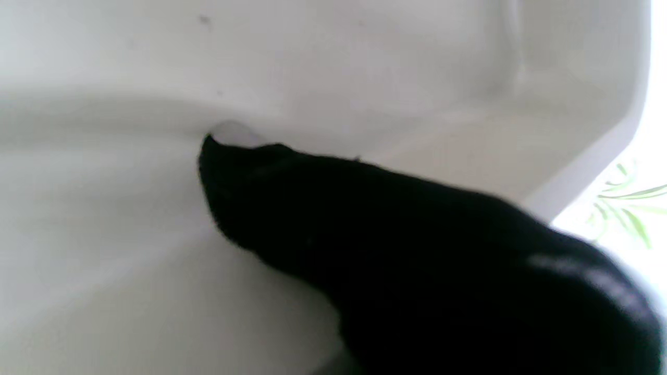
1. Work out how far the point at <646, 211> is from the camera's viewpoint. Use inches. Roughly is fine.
9 inches.
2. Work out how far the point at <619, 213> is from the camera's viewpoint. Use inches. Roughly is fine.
9 inches.
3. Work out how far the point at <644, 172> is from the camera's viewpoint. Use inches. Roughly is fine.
9 inches.
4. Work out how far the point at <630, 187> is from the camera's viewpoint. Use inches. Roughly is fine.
9 inches.
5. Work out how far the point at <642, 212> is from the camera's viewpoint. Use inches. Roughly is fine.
9 inches.
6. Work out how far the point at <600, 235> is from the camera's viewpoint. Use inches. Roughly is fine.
10 inches.
